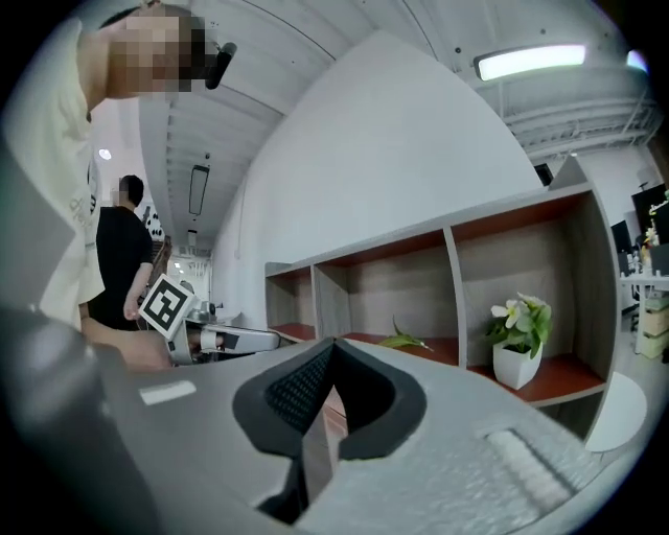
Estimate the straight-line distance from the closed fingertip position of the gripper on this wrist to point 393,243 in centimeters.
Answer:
21.5

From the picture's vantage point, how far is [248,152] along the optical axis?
1.525 m

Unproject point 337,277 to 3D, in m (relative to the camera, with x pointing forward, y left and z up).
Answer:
(0.456, -0.005, -0.043)

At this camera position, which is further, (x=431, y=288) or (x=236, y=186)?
(x=236, y=186)

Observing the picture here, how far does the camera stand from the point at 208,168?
1319mm

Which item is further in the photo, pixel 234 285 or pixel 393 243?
pixel 234 285

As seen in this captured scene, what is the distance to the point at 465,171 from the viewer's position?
276 mm

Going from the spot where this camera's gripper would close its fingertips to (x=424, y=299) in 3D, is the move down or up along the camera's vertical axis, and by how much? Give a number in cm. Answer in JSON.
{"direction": "down", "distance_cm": 3.1}

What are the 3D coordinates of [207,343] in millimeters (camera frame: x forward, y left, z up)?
(148, 154, -97)

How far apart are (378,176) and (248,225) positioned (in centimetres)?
130.9

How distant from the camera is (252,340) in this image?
166mm

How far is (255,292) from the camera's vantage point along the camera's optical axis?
107.0 centimetres

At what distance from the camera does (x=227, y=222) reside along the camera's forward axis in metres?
2.297

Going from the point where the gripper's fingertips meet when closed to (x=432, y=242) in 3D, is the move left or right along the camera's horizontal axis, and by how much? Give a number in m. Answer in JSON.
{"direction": "right", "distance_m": 0.197}

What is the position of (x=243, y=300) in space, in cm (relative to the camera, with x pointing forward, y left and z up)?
(129.3, 83.3, -34.1)

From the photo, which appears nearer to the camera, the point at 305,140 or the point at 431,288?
the point at 431,288

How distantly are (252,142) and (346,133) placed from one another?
5.064 feet

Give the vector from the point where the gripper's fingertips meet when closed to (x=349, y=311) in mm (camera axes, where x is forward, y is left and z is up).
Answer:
(362, -51, -97)

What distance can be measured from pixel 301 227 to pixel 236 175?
197.2 centimetres

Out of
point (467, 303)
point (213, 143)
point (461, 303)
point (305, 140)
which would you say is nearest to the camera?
point (461, 303)

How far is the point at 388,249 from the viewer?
1.015ft

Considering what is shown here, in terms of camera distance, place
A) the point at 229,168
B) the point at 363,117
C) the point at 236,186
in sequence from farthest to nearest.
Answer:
the point at 236,186, the point at 229,168, the point at 363,117

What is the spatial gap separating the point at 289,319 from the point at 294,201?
1.889 feet

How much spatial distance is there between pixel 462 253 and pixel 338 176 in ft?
1.618

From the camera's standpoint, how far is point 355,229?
487 mm

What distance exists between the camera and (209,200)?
2.181m

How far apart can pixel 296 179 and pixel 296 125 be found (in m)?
0.541
